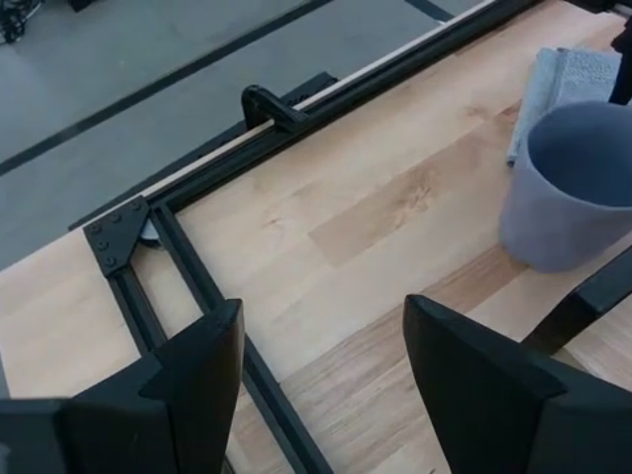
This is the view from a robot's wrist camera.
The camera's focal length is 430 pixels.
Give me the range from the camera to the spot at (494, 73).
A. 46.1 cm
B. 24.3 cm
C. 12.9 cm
A
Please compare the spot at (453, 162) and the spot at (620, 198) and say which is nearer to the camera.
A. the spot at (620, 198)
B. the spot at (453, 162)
A
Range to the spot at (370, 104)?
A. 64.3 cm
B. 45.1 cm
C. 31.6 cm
B
